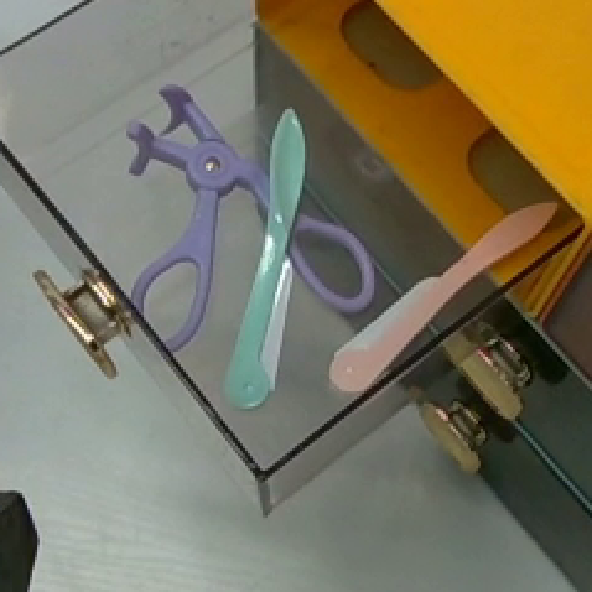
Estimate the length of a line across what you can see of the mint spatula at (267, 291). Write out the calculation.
Real span ≈ 10.2 cm
Edges: (246, 409), (299, 122)
Span in pixels = √((299 − 246)² + (409 − 122)²) = 292 px
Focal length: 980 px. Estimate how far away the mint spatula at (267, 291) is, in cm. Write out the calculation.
Depth = focal length × real span ÷ span in pixels = 980 × 10.2 ÷ 292 = 34.2 cm
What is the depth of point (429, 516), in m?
0.484
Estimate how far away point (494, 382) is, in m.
0.377
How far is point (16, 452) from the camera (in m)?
0.483
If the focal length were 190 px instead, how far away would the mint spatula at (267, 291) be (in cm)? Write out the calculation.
Depth = focal length × real span ÷ span in pixels = 190 × 10.2 ÷ 292 = 6.6 cm
